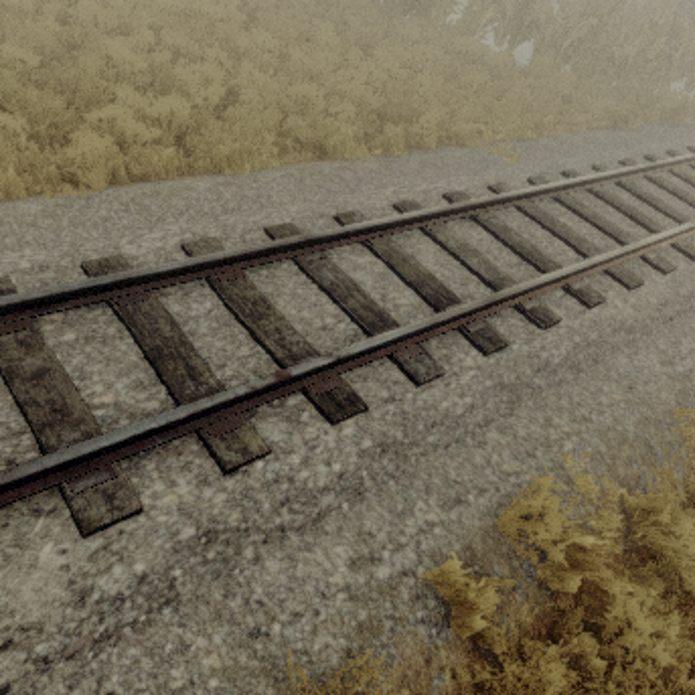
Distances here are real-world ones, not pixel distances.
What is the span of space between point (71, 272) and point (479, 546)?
412cm

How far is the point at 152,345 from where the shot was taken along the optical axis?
206 inches

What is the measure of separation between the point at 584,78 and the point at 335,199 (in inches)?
515

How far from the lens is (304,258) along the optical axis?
6782mm

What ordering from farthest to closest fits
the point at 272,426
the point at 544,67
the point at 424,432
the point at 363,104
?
1. the point at 544,67
2. the point at 363,104
3. the point at 424,432
4. the point at 272,426

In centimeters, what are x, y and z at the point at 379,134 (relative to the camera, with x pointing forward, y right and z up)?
(1116, 52, 375)

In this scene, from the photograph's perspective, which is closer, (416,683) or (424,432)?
(416,683)

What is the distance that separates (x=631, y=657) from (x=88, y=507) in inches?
153

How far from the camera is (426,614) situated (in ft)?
15.3

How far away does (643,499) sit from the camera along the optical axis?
6136 mm

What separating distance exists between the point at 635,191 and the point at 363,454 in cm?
842

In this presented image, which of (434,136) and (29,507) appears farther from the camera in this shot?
(434,136)

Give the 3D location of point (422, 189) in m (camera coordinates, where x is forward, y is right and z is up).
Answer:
(9.05, 1.01, 2.25)

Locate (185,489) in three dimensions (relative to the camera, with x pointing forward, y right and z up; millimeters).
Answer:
(4453, -1131, -956)

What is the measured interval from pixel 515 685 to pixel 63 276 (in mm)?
4726

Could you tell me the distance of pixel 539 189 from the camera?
9.63 m

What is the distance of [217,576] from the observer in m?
4.26

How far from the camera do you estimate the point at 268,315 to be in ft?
19.5

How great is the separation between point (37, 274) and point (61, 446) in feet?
6.31

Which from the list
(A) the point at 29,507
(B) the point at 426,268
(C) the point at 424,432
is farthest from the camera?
(B) the point at 426,268

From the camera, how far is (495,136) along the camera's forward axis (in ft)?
40.0

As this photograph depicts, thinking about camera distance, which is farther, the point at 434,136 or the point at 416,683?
the point at 434,136

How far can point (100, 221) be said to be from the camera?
6.50 meters
